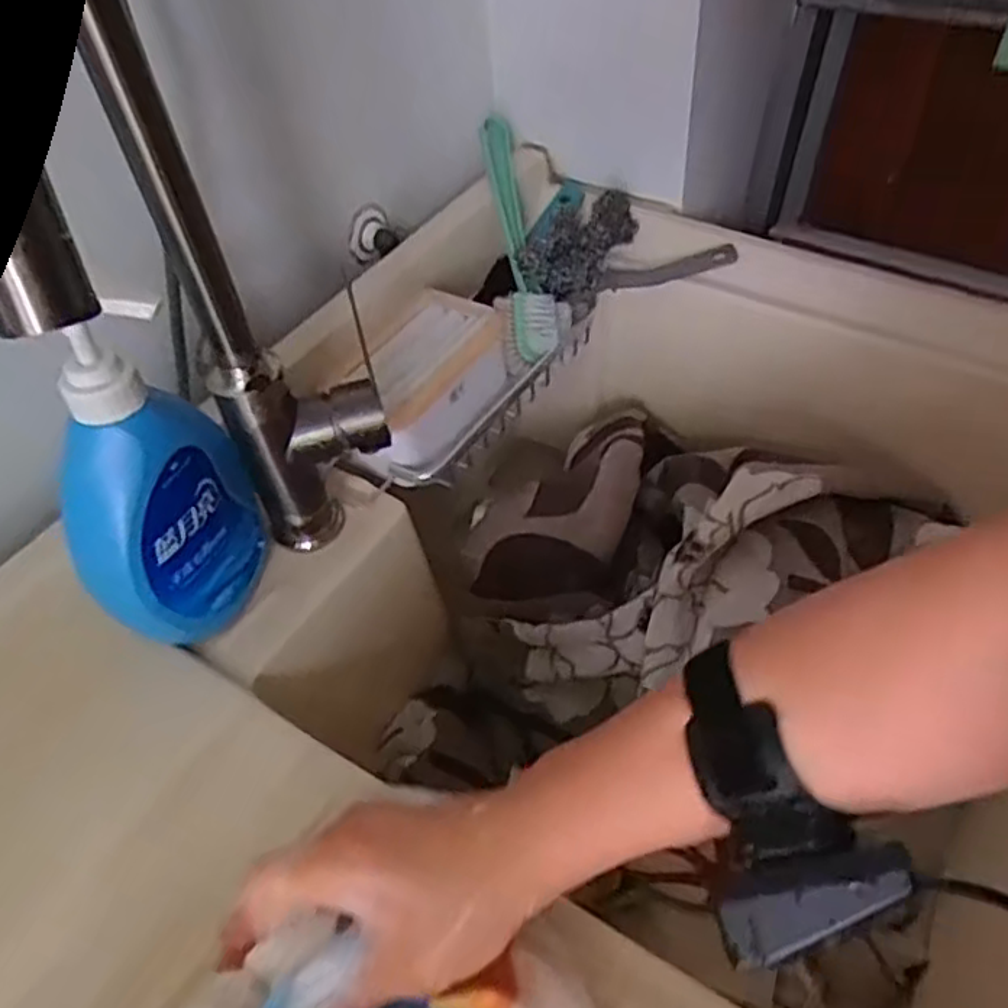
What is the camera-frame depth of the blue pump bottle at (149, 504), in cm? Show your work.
Edge pixels: (84, 321), (172, 644)
Real size parallel to the image plane ~ 17.1 cm
Apparent size = sqrt((172 - 84)**2 + (644 - 321)**2) = 335 px
Focal length ~ 840 px
Distance from the camera = focal length * real size / apparent size = 840 * 17.1 / 335 = 42.9 cm
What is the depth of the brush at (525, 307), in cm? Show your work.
Edge pixels: (505, 119), (540, 363)
Real size parallel to the image plane ~ 19.0 cm
Apparent size = sqrt((540 - 505)**2 + (363 - 119)**2) = 246 px
Distance from the camera = focal length * real size / apparent size = 840 * 19.0 / 246 = 64.9 cm
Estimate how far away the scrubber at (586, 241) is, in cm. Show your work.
Edge pixels: (612, 188), (543, 293)
Real size parallel to the image plane ~ 9.6 cm
Apparent size = sqrt((612 - 543)**2 + (293 - 188)**2) = 126 px
Distance from the camera = focal length * real size / apparent size = 840 * 9.6 / 126 = 64.0 cm
